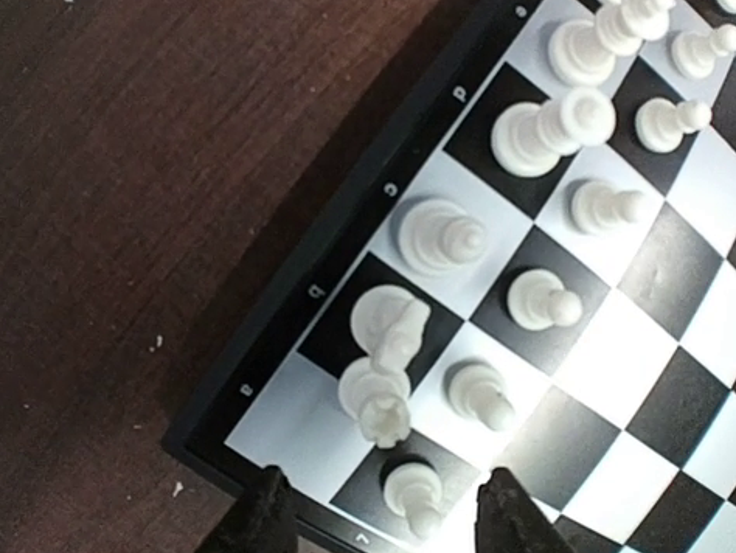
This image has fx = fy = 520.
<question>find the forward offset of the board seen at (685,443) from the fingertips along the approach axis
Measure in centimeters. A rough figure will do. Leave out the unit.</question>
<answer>4</answer>
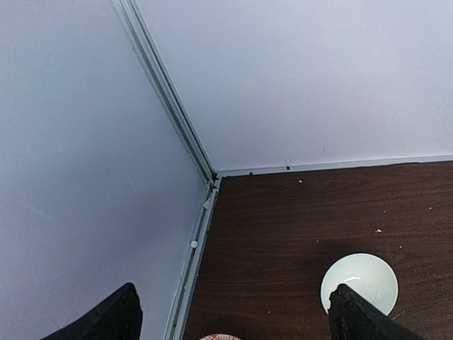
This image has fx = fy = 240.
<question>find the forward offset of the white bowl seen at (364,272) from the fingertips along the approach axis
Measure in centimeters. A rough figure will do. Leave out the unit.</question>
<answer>17</answer>
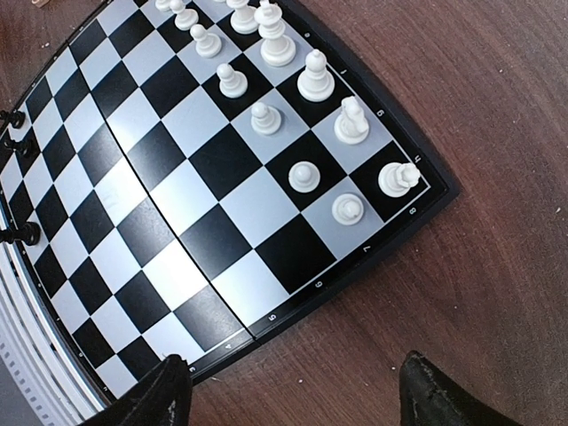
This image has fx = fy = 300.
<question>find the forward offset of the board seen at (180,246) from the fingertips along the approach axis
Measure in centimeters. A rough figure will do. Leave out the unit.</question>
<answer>8</answer>
